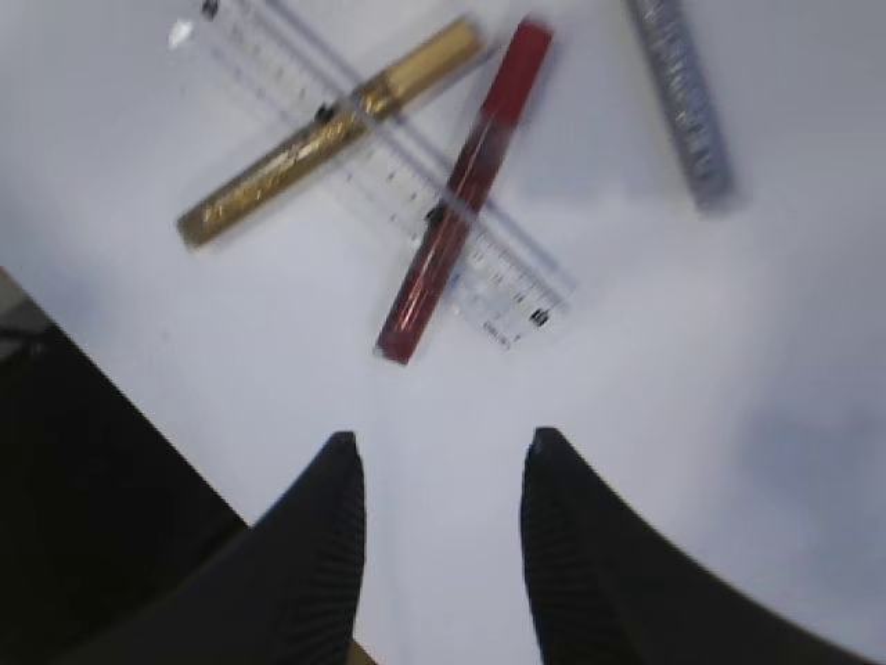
how far r the fingers from the silver glue pen @ (681,97)
[A] 6.4cm
[B] 15.1cm
[C] 9.8cm
[D] 4.1cm
B
Determine the vertical component, in the gripper camera image, of the gold glue pen @ (326,132)'s offset from the gripper's pointing line.
[A] up 3.2cm
[B] down 3.2cm
A
The gold glue pen @ (326,132) — how far ahead of the fingertips along the approach axis?
[A] 13.3cm
[B] 6.2cm
[C] 19.5cm
[D] 9.1cm
A
